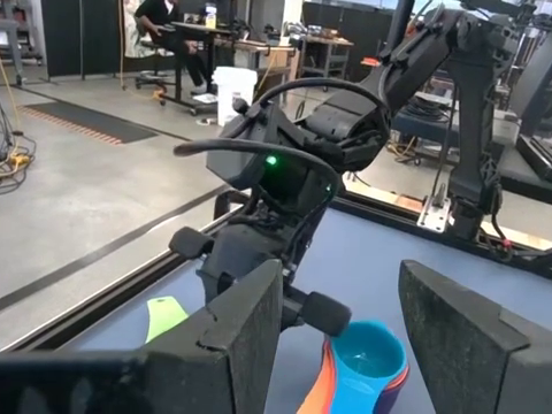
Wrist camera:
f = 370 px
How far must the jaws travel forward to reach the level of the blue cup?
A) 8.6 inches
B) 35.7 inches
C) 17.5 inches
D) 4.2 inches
A) 8.6 inches
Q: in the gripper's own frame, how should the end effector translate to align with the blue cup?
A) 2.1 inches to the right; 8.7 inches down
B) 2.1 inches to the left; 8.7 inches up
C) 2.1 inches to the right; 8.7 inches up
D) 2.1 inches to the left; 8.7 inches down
A) 2.1 inches to the right; 8.7 inches down
